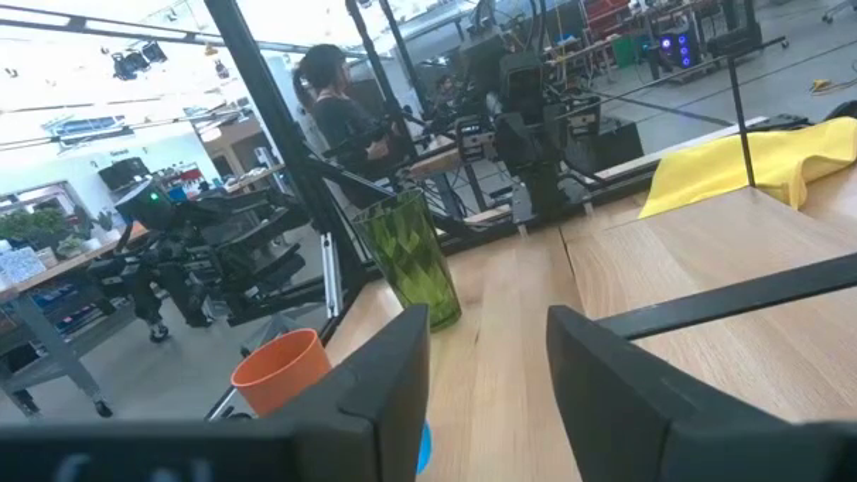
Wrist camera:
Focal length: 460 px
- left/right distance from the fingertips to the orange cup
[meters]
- Left: 0.145 metres.
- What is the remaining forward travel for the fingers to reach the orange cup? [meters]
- About 0.208 metres.
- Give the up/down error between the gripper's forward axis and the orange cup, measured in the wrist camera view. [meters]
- Down: 0.158 metres.
